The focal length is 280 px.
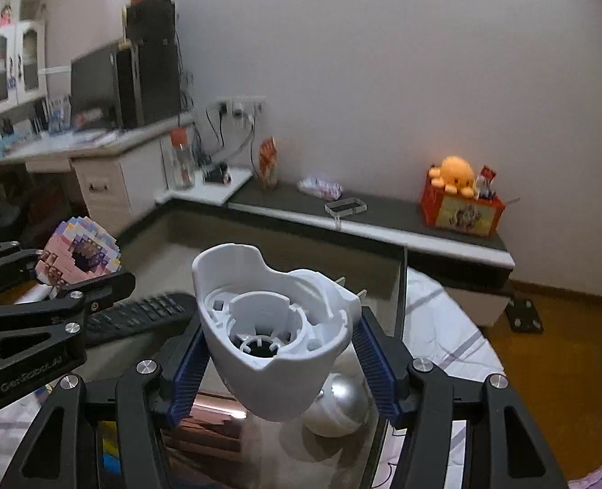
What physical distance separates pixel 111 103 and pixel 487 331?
2.12 m

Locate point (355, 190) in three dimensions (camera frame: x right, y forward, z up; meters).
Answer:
(0.246, 1.238, 0.241)

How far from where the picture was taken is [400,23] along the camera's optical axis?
2.583ft

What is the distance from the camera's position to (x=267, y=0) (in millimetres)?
824

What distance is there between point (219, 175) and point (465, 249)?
1.02 metres

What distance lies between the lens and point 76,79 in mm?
979

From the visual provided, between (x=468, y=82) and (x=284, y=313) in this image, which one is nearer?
(x=284, y=313)

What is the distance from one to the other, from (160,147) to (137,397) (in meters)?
1.16

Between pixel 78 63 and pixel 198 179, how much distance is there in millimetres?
1077

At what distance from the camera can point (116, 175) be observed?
811 millimetres

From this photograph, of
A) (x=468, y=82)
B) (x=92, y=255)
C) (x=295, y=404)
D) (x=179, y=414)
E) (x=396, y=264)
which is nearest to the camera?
(x=179, y=414)

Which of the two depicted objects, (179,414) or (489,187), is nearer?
(179,414)

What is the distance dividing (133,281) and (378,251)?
8.31 inches

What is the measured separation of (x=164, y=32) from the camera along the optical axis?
2.705 feet

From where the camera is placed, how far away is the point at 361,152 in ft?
3.72

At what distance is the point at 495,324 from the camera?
3.565 ft

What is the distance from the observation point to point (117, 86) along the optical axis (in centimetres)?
80.5

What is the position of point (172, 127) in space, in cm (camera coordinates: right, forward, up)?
(-54.5, 103.7, 50.3)

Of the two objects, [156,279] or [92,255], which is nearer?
[92,255]

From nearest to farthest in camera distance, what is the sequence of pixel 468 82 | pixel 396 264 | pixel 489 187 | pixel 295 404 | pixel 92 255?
pixel 295 404
pixel 92 255
pixel 396 264
pixel 468 82
pixel 489 187

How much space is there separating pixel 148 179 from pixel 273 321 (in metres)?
1.08

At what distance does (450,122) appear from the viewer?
965 mm

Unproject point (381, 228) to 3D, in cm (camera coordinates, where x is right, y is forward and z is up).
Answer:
(29.3, 98.7, 5.8)
